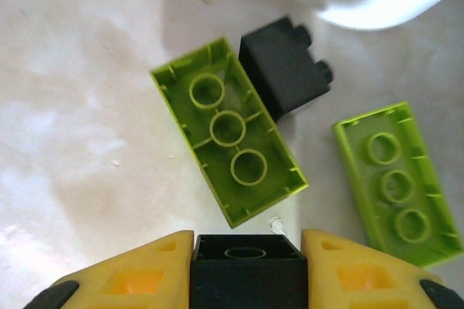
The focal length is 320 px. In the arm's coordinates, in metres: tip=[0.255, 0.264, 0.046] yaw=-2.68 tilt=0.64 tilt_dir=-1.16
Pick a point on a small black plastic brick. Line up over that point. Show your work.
Small black plastic brick: pixel (249, 279)
Going straight down, the gripper lands at: (243, 248)
Gap right in the picture ≈ 0.000 m
Gap up in the picture ≈ -0.002 m
Picture right, in the arm's axes = (cos(yaw), sin(yaw)) = (cos(-2.68), sin(-2.68)) = (-0.895, -0.445)
Picture up, in the arm's axes = (-sin(yaw), cos(yaw)) = (0.445, -0.895)
Move = gap right × picture right + gap up × picture up = 0.000 × (-0.895, -0.445) + (-0.002) × (0.445, -0.895) = (-0.001, 0.002) m
Target = tip + move = (0.255, 0.264) + (-0.001, 0.002) = (0.254, 0.266) m
Length of the move = √((-0.001)² + 0.002²) = 0.002 m
Lined up to begin with (within 0.02 m)? 0.002 < 0.02, so yes
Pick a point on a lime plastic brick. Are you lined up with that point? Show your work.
Lime plastic brick: pixel (229, 130)
Going straight down, the gripper lands at: (243, 248)
Gap right in the picture ≈ -0.004 m
Gap up in the picture ≈ 0.039 m
Picture right, in the arm's axes = (cos(yaw), sin(yaw)) = (cos(-2.68), sin(-2.68)) = (-0.895, -0.445)
Picture up, in the arm's axes = (-sin(yaw), cos(yaw)) = (0.445, -0.895)
Move = gap right × picture right + gap up × picture up = -0.004 × (-0.895, -0.445) + 0.039 × (0.445, -0.895) = (0.021, -0.033) m
Target = tip + move = (0.255, 0.264) + (0.021, -0.033) = (0.276, 0.231) m
Length of the move = √(0.021² + (-0.033)²) = 0.039 m
Lined up (within 0.02 m)? 0.039 ≥ 0.02, so no
